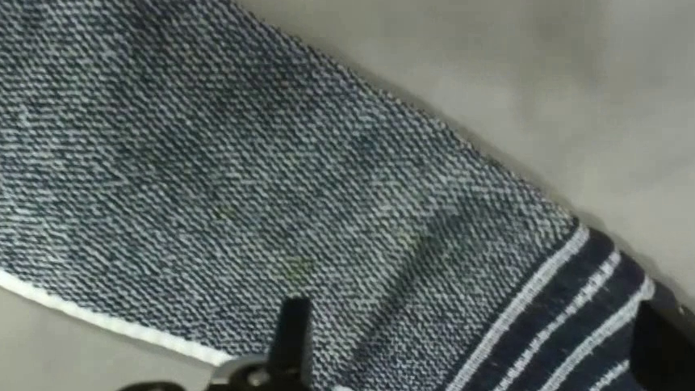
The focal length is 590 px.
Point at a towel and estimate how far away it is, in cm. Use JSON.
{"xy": [115, 148], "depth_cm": 24.6}
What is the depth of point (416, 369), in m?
0.283
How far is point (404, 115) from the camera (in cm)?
25.1
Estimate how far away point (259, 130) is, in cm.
24.7
